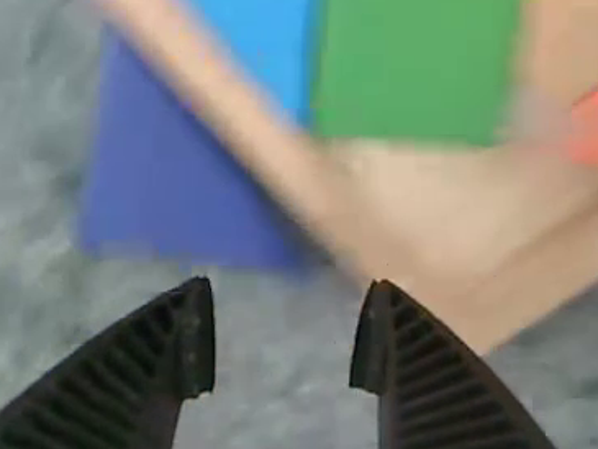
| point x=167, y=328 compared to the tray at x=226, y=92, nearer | point x=167, y=328 |
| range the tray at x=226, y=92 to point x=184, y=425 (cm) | 8.4 |
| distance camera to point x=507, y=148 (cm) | 15.5 |
